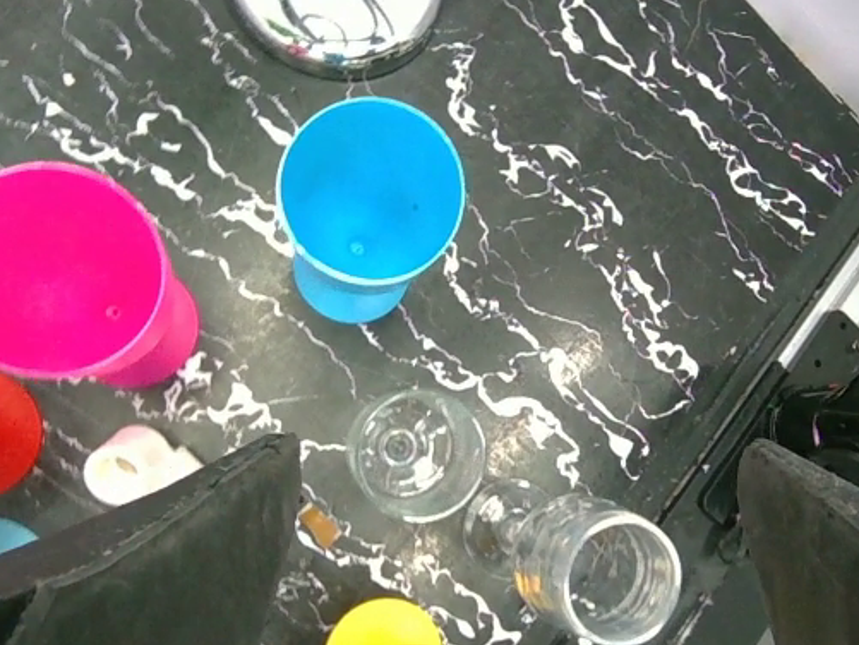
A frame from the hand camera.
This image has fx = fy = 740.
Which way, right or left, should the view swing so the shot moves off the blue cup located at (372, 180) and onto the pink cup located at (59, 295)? left
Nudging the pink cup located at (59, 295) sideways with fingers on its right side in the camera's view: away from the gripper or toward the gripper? away from the gripper
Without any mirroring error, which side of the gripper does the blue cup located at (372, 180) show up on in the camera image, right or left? left
